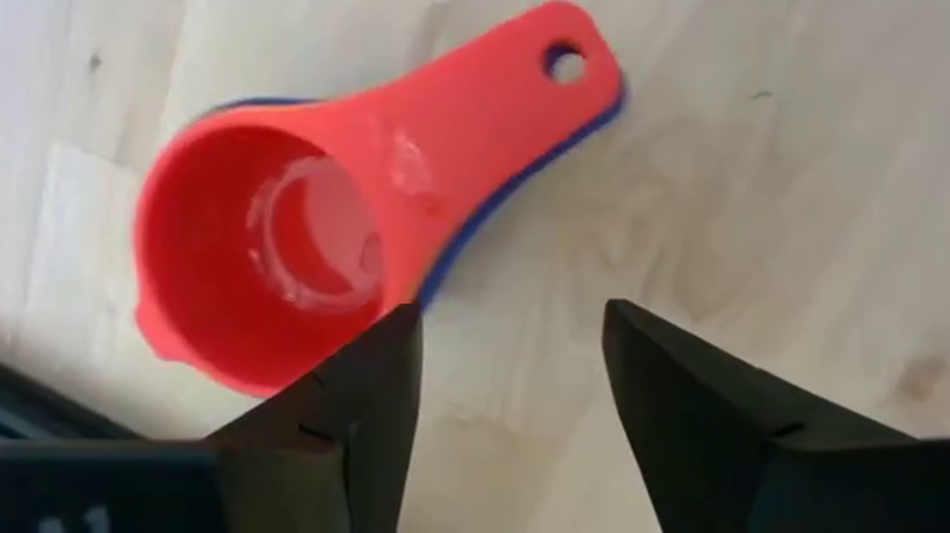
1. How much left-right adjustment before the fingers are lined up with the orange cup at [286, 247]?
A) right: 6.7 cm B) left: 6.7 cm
B)
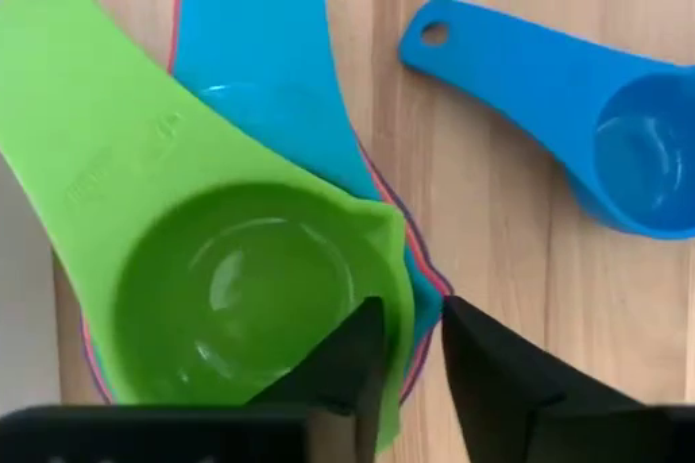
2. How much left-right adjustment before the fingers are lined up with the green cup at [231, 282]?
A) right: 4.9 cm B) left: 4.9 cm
B)
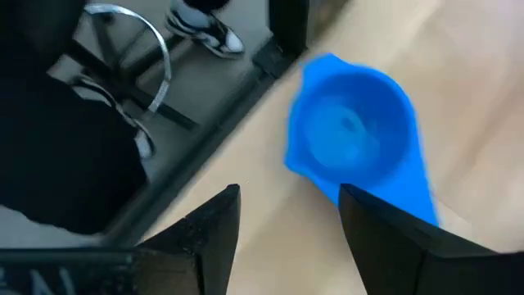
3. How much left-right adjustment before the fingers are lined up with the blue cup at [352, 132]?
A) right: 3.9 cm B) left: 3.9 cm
A)
